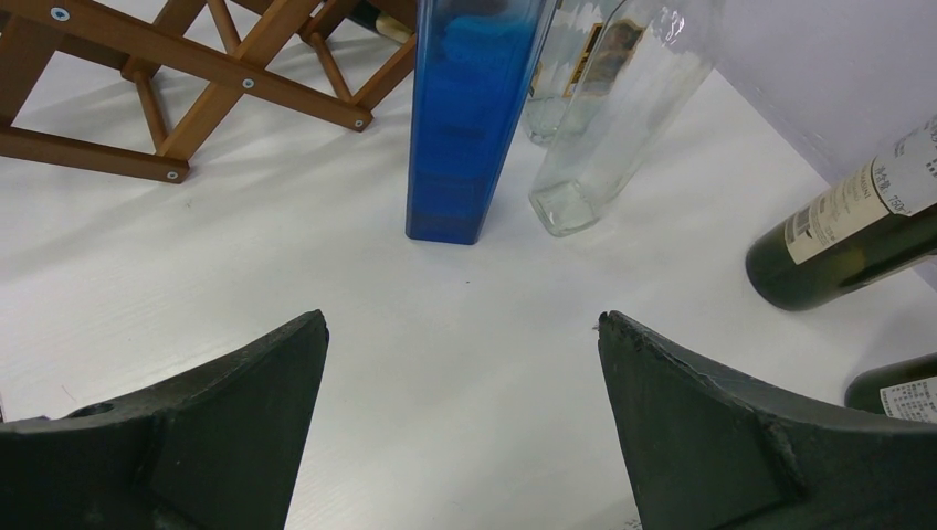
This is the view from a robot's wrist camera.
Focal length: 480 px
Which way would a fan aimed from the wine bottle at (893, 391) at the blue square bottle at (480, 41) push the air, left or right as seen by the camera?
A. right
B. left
B
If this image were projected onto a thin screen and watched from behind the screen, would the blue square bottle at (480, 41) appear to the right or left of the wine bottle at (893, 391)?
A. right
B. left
A
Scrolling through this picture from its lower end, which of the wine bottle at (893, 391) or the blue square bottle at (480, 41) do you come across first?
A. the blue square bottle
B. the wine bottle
B
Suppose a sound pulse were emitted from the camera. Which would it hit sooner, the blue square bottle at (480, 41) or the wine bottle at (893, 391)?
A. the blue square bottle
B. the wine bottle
A
